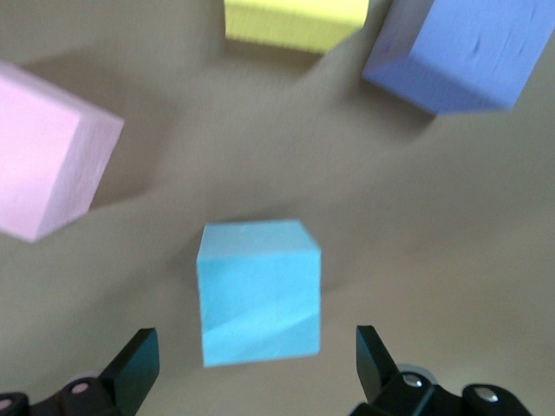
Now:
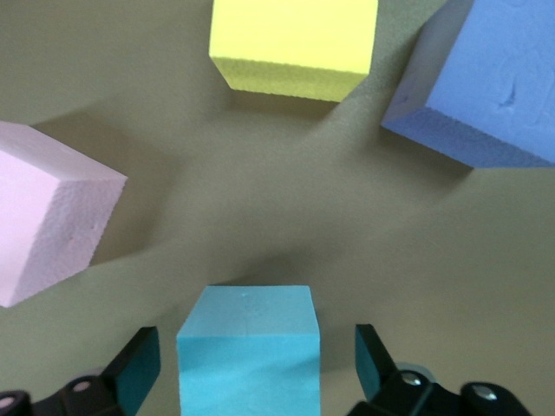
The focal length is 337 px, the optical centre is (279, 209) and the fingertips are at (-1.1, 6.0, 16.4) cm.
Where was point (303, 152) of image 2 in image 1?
[293, 99]
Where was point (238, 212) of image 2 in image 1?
[233, 156]
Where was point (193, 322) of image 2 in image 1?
[207, 250]
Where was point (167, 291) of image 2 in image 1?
[167, 232]
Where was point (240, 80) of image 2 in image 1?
[240, 27]
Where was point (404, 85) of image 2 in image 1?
[384, 36]
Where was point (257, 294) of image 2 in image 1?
[254, 229]
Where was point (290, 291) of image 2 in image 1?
[282, 225]
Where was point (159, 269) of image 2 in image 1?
[159, 211]
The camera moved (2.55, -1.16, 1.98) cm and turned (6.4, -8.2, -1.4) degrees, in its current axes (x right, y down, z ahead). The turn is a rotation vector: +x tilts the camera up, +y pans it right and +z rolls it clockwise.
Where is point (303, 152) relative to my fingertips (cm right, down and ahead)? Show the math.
Same point in image 1: (293, 99)
Lens distortion: small
Corrected for the turn = (293, 99) rotated by (-6.4, 8.2, 1.4) degrees = (343, 139)
Shift in x = 343 − 303 = 40 px
Pixels from centre = 343 − 279 = 64 px
Depth = (focal length × move right − pixels from centre × move ahead) ÷ shift = (337 × 2.55 − 64 × 1.98) ÷ 40 = (859.35 − 126.72) ÷ 40 = 732.63 ÷ 40 = 18.3 cm
Right of the camera = (x − centre x) × depth ÷ focal length = (303 − 279) × 18.3 ÷ 337 = 1.3 cm
Down from the camera = (y − centre y) × depth ÷ focal length = (152 − 209) × 18.3 ÷ 337 = -3.1 cm
Offset = (right, down, depth) − fingertips = (1.3, -3.1, 18.3) − (-1.1, 6.0, 16.4) = (2.4, -9.1, 1.9) cm
Between the fingers? no
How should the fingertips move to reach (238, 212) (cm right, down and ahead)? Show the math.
Same point in image 1: (233, 156)
Lens distortion: small
Corrected for the turn = (233, 156) rotated by (-6.4, 8.2, 1.4) degrees = (283, 194)
Shift in x = 283 − 238 = 45 px
Pixels from centre = 283 − 279 = 4 px
Depth = (focal length × move right − pixels from centre × move ahead) ÷ shift = (337 × 2.55 − 4 × 1.98) ÷ 45 = (859.35 − 7.92) ÷ 45 = 851.43 ÷ 45 = 18.9 cm
Right of the camera = (x − centre x) × depth ÷ focal length = (238 − 279) × 18.9 ÷ 337 = -2.3 cm
Down from the camera = (y − centre y) × depth ÷ focal length = (212 − 209) × 18.9 ÷ 337 = 0.2 cm
Offset = (right, down, depth) − fingertips = (-2.3, 0.2, 18.9) − (-1.1, 6.0, 16.4) = (-1.2, -5.8, 2.5) cm
Between the fingers? no
